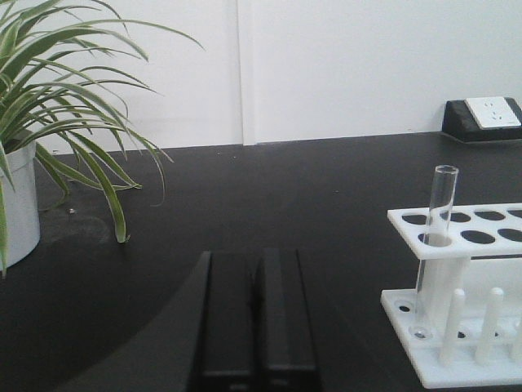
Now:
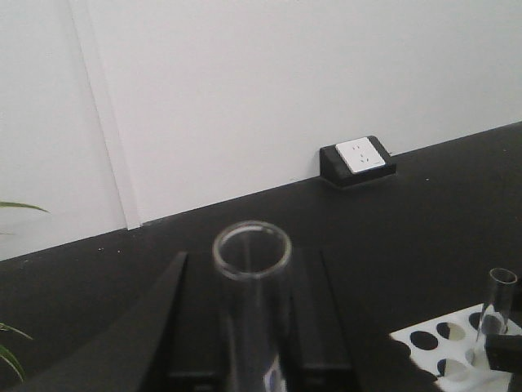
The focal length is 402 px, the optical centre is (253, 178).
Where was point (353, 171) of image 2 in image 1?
[482, 127]
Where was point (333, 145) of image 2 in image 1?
[463, 100]
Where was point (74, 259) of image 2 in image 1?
[196, 157]
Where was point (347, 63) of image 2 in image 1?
[495, 11]
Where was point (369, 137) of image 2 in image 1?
[505, 98]
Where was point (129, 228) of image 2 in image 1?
[245, 144]
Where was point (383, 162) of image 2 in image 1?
[519, 123]
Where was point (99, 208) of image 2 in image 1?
[222, 120]
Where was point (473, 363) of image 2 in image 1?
out of view
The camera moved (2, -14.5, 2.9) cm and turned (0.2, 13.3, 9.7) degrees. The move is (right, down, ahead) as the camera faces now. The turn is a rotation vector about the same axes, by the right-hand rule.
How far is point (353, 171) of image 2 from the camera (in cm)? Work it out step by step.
In image 1: (482, 127)
Lens distortion: small
Without the rotation = (482, 127) rotated by (-0.2, -13.3, -9.7) degrees = (361, 106)
Shift in y = 106 − 171 = -65 px
Pixels from centre = 106 − 178 = -72 px
Depth = (focal length × move down − pixels from centre × move ahead) / shift = (402 × (-14.5) − (-72) × 2.9) / (-65) = (-5829 − (-208.8)) / (-65) = -5620.2 / (-65) = 86.5 cm
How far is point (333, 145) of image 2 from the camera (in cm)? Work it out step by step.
In image 1: (463, 100)
Lens distortion: small
Without the rotation = (463, 100) rotated by (-0.2, -13.3, -9.7) degrees = (341, 84)
Shift in y = 84 − 145 = -61 px
Pixels from centre = 84 − 178 = -94 px
Depth = (focal length × move down − pixels from centre × move ahead) / shift = (402 × (-14.5) − (-94) × 2.9) / (-61) = (-5829 − (-272.6)) / (-61) = -5556.4 / (-61) = 91.1 cm
